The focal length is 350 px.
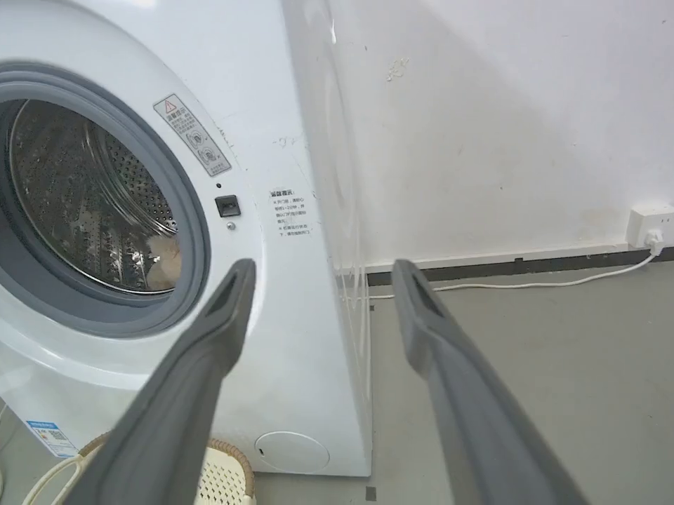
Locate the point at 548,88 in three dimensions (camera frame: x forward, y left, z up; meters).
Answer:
(0.732, -0.440, 0.342)

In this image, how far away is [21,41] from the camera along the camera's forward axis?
11.01 inches

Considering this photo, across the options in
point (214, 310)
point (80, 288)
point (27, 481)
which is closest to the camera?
point (214, 310)

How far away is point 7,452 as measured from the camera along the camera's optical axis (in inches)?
26.51

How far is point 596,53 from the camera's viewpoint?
693 mm

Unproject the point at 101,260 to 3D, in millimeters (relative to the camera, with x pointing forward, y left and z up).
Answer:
(539, 389, -13)

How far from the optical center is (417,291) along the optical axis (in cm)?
10.0

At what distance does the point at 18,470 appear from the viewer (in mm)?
633

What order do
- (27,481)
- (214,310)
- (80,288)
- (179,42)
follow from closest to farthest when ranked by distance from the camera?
(214,310)
(179,42)
(80,288)
(27,481)

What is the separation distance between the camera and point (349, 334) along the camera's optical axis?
429 mm

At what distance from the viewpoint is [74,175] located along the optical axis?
508mm

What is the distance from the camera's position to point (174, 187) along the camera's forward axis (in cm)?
33.5

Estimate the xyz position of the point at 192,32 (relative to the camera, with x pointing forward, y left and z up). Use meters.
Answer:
(0.253, 0.111, 0.169)

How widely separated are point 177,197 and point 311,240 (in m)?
0.143

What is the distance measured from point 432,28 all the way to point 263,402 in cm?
75.6

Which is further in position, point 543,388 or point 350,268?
point 543,388

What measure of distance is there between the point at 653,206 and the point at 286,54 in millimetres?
968

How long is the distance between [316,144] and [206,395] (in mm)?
280

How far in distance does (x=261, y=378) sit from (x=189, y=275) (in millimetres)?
161

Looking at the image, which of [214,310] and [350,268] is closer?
[214,310]

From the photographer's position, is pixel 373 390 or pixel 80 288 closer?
pixel 80 288

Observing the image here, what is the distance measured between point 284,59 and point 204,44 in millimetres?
64

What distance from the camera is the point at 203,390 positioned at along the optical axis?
0.067 metres
